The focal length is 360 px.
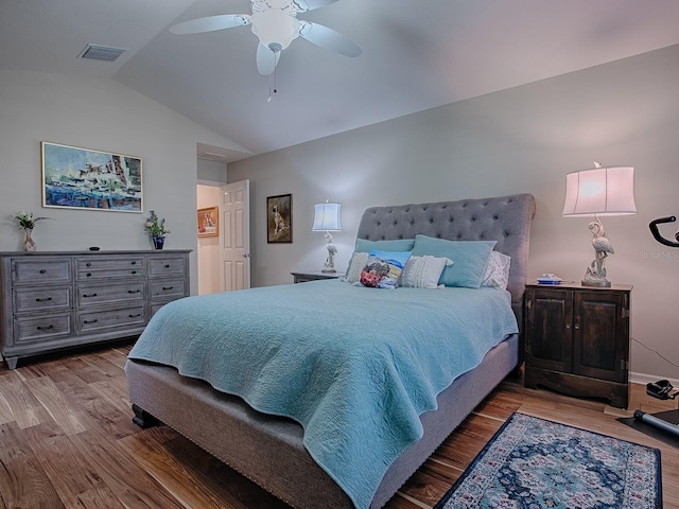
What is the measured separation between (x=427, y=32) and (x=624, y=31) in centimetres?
131

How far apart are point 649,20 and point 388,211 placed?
2.37 m

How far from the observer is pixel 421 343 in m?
1.52

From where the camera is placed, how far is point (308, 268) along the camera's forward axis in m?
4.95

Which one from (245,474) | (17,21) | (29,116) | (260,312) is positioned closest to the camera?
(245,474)

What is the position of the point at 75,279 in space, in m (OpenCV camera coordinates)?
(-2.57, 0.24, 3.55)

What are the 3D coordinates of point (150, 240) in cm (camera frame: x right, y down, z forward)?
(-238, -18, 459)

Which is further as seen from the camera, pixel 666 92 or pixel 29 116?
pixel 29 116

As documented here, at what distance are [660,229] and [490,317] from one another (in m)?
1.56

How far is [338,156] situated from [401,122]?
3.05ft

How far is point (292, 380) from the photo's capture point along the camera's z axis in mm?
1332

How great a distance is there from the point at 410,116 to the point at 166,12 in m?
2.41

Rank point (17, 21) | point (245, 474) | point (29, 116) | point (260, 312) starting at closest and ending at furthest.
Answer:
point (245, 474) → point (260, 312) → point (17, 21) → point (29, 116)

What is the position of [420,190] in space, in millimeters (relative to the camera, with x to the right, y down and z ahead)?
(853, -675, 3832)

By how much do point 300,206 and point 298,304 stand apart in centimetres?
327

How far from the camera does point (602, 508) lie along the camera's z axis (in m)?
1.42

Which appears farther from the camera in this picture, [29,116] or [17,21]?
[29,116]

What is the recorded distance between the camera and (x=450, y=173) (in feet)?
11.9

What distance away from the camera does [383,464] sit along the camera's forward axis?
1.18 metres

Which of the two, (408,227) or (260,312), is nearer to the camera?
(260,312)

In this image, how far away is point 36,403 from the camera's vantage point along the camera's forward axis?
248 centimetres

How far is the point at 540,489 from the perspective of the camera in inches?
60.5

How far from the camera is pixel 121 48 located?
11.4ft
